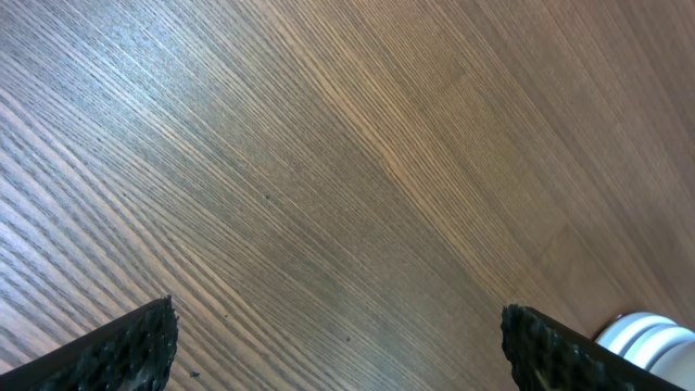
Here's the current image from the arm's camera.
**Find the depth of pixel (228, 191). [mm]**
204

**Find the depth of pixel (328, 361). [mm]**
230

**Find the depth of pixel (426, 213). [mm]**
253

